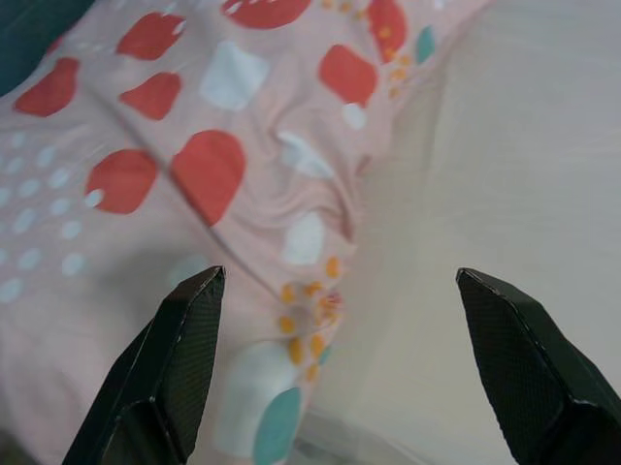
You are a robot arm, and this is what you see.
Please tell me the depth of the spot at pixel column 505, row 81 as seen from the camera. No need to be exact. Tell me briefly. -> 43 cm from the camera.
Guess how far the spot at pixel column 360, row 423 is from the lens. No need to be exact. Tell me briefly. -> Approximately 29 cm.
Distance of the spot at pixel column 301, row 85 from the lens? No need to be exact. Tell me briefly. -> I'd say 28 cm.
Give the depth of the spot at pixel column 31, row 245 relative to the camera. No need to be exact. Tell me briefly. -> The camera is 24 cm from the spot at pixel column 31, row 245.
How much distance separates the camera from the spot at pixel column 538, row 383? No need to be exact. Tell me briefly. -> I'd estimate 7 cm.
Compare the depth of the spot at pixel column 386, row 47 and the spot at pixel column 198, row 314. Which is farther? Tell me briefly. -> The more distant is the spot at pixel column 386, row 47.
